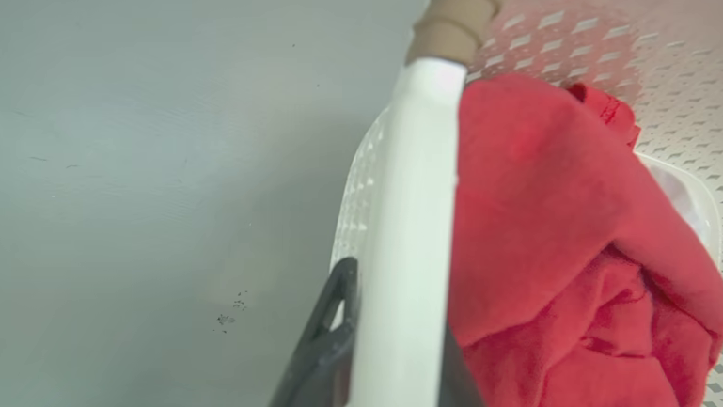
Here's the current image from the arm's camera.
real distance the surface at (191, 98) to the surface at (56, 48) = 9 cm.
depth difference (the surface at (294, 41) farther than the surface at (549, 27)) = 25 cm.
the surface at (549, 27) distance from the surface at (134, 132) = 31 cm.
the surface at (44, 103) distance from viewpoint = 34 cm.
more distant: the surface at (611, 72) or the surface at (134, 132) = The surface at (134, 132).
